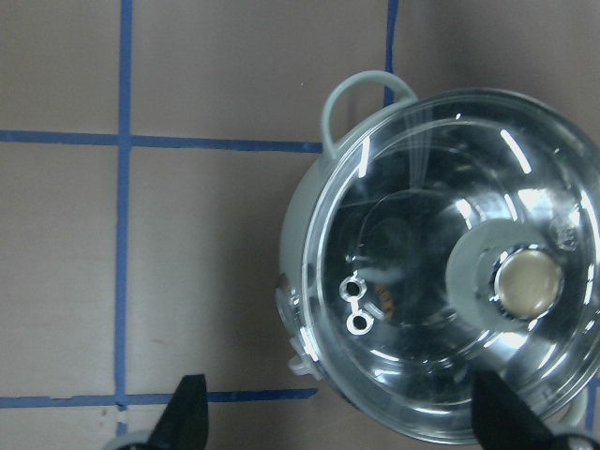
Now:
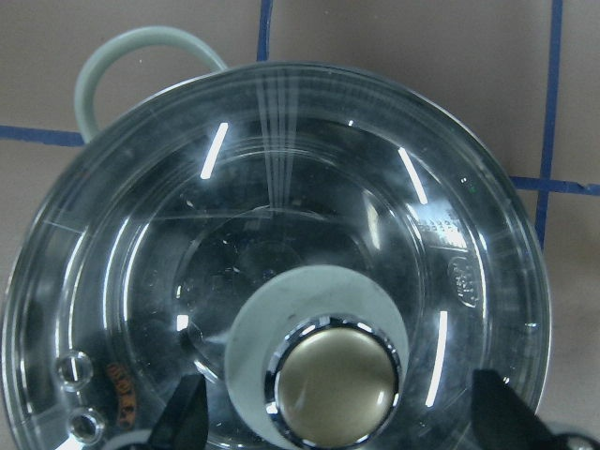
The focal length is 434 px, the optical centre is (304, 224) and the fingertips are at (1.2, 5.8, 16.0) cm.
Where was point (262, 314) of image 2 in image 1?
[468, 250]
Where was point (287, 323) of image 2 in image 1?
[486, 253]
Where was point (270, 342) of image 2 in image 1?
[478, 265]
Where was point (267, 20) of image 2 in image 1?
[392, 45]
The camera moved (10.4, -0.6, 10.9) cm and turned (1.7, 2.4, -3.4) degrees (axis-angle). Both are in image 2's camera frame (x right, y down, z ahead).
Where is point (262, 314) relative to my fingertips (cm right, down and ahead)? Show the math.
Match in image 1: (468, 250)
Lens distortion: small
With the camera's turn undone = (468, 250) rotated by (-1.7, -2.4, 3.4) degrees = (446, 272)
Disparity in x = 446 - 262 = 184 px
Pixels from centre = 446 - 304 = 142 px
Depth = (focal length × move right - pixels from centre × move ahead) / disparity = (434 × 10.4 - 142 × 10.9) / 184 = (4513.6 - 1547.8) / 184 = 2965.8 / 184 = 16.1 cm
Right of the camera = (x - centre x) × depth / focal length = (262 - 304) × 16.1 / 434 = -1.6 cm
Down from the camera = (y - centre y) × depth / focal length = (314 - 224) × 16.1 / 434 = 3.3 cm
Offset = (right, down, depth) - fingertips = (-1.6, 3.3, 16.1) - (1.2, 5.8, 16.0) = (-2.8, -2.5, 0.1) cm
Between the fingers? no
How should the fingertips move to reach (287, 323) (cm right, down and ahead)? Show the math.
Match in image 1: (486, 253)
Lens distortion: small
With the camera's turn undone = (486, 253) rotated by (-1.7, -2.4, 3.4) degrees = (463, 275)
Disparity in x = 463 - 287 = 176 px
Pixels from centre = 463 - 304 = 159 px
Depth = (focal length × move right - pixels from centre × move ahead) / disparity = (434 × 10.4 - 159 × 10.9) / 176 = (4513.6 - 1733.1) / 176 = 2780.5 / 176 = 15.8 cm
Right of the camera = (x - centre x) × depth / focal length = (287 - 304) × 15.8 / 434 = -0.6 cm
Down from the camera = (y - centre y) × depth / focal length = (323 - 224) × 15.8 / 434 = 3.6 cm
Offset = (right, down, depth) - fingertips = (-0.6, 3.6, 15.8) - (1.2, 5.8, 16.0) = (-1.8, -2.2, -0.2) cm
Between the fingers? no
